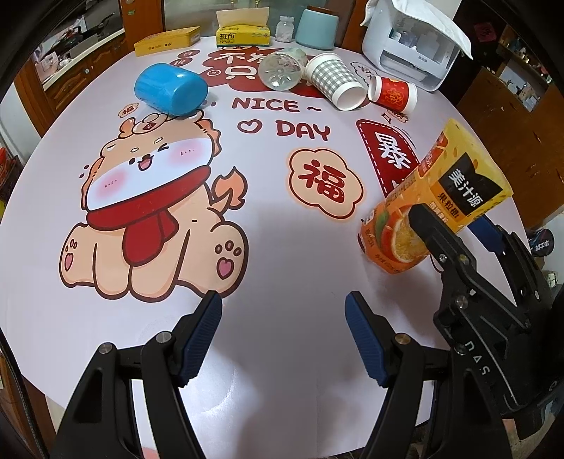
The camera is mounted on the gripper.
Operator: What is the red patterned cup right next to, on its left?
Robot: The checked cup.
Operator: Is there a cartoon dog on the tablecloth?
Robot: Yes, a cartoon dog is printed on it.
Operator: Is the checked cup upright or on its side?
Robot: The checked cup is lying on its side.
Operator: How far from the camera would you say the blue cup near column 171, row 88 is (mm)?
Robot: I'd say 183 mm.
